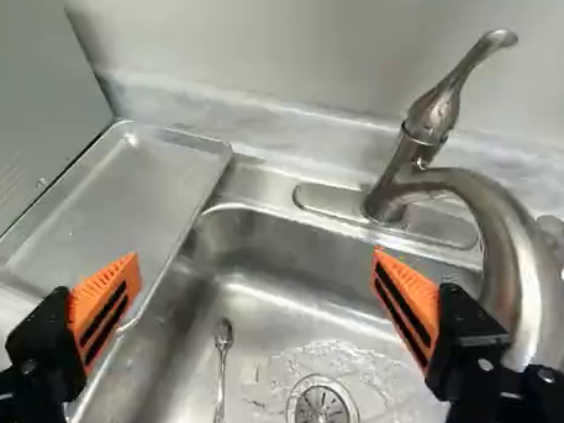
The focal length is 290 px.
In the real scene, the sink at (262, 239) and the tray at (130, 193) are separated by 23 centimetres, point to point.
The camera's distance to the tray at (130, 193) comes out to 45 centimetres.
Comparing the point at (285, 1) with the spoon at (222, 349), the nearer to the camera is the point at (285, 1).
